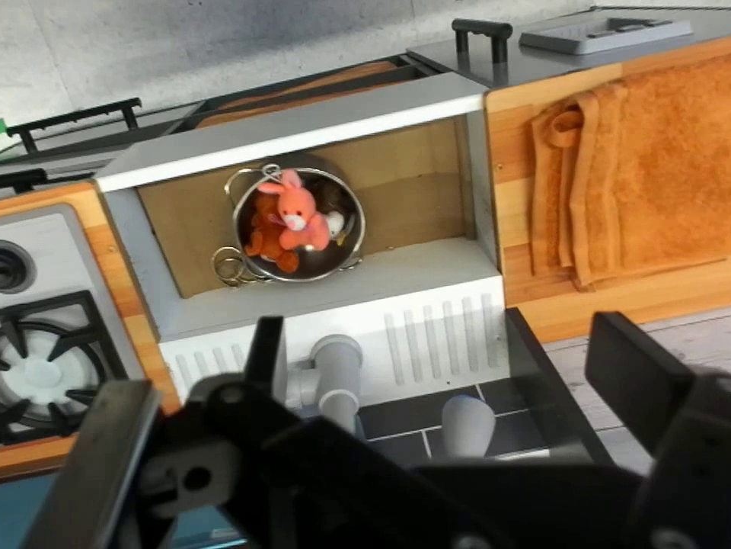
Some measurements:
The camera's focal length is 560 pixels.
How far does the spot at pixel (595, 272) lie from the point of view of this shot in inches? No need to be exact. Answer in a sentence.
Its depth is about 20in.
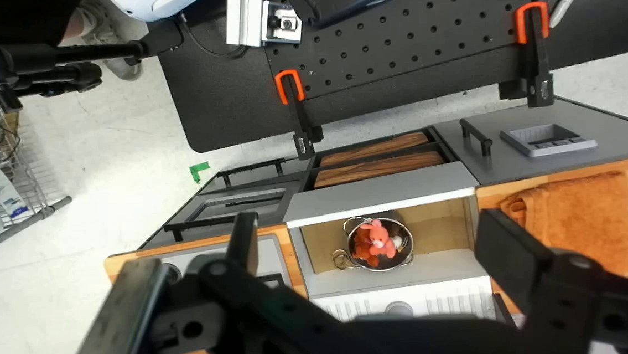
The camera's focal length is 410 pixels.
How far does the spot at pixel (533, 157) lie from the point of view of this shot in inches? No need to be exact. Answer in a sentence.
Its depth is about 30in.
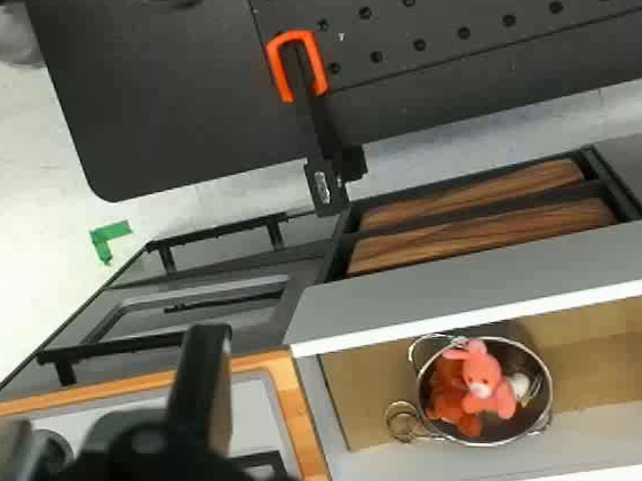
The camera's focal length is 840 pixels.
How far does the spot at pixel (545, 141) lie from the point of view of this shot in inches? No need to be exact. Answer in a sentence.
Its depth is about 48in.
